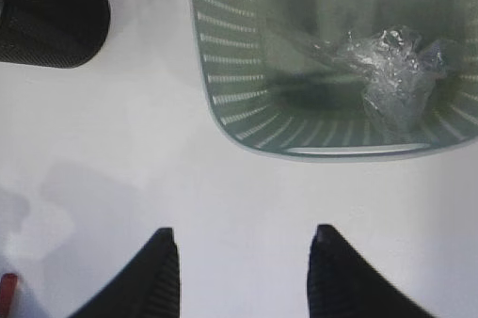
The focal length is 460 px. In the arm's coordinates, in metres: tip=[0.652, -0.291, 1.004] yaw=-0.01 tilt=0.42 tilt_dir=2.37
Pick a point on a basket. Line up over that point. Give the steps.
Basket: at (226, 75)
Going straight down, the gripper lands at: (306, 162)
Offset right in the picture ~ -0.052 m
Offset up in the picture ~ 0.042 m
Picture right, in the arm's axes = (cos(yaw), sin(yaw)) = (cos(-0.01), sin(-0.01)) = (1.000, -0.010)
Picture up, in the arm's axes = (-sin(yaw), cos(yaw)) = (0.010, 1.000)
Move = offset right * picture right + offset up * picture up = -0.052 * (1.000, -0.010) + 0.042 * (0.010, 1.000) = (-0.052, 0.043) m
Target = tip + move = (0.652, -0.291) + (-0.052, 0.043) = (0.600, -0.248) m
Length of the move = sqrt((-0.052)**2 + 0.043**2) = 0.067 m
Lined up before moving (within 0.02 m)? 0.067 >= 0.02, so no
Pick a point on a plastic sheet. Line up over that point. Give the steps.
Plastic sheet: at (390, 66)
Going straight down, the gripper lands at: (306, 162)
Offset right in the picture ~ 0.038 m
Offset up in the picture ~ 0.046 m
Picture right, in the arm's axes = (cos(yaw), sin(yaw)) = (cos(-0.01), sin(-0.01)) = (1.000, -0.010)
Picture up, in the arm's axes = (-sin(yaw), cos(yaw)) = (0.010, 1.000)
Move = offset right * picture right + offset up * picture up = 0.038 * (1.000, -0.010) + 0.046 * (0.010, 1.000) = (0.038, 0.046) m
Target = tip + move = (0.652, -0.291) + (0.038, 0.046) = (0.690, -0.245) m
Length of the move = sqrt(0.038**2 + 0.046**2) = 0.060 m
Lined up before moving (within 0.02 m)? 0.060 >= 0.02, so no
